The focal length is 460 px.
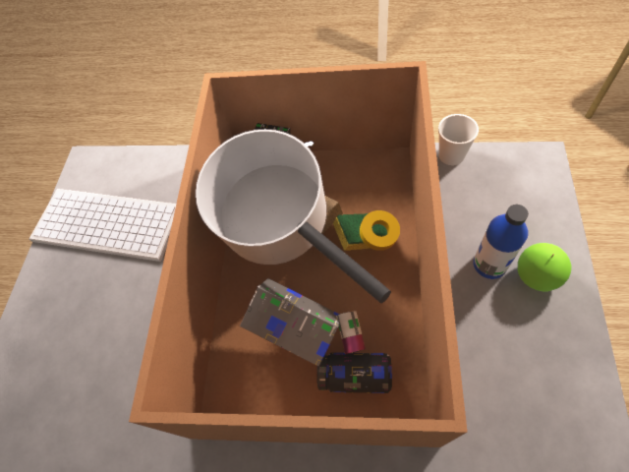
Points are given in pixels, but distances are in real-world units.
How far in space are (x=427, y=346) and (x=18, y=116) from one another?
8.450ft

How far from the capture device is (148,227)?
0.94 m

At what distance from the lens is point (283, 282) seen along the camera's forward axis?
2.826ft

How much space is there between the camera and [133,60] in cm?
256.1

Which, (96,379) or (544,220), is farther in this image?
(544,220)

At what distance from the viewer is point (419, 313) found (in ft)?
2.64

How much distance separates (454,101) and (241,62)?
1137mm

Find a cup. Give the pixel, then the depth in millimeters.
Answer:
(456, 133), 945 millimeters

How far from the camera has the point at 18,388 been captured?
32.23 inches

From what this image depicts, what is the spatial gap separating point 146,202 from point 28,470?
1.708ft

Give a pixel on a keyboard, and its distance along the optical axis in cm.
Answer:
(106,224), 95.5 cm

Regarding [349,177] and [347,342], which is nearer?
[347,342]

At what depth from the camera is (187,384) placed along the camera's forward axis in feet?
2.32

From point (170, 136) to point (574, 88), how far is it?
1937 mm

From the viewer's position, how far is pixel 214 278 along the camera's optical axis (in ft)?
2.77

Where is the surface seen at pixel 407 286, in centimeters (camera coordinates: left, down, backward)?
(-16.9, 9.2, -83.2)

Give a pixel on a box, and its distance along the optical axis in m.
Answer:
(291,322), 0.694 m

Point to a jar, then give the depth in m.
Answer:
(355, 373), 0.708 m

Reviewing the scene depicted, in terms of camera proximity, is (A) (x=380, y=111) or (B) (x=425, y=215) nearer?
(B) (x=425, y=215)

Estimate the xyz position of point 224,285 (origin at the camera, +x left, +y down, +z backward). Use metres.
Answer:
(0.172, 0.095, -0.871)

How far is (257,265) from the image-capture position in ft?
2.90
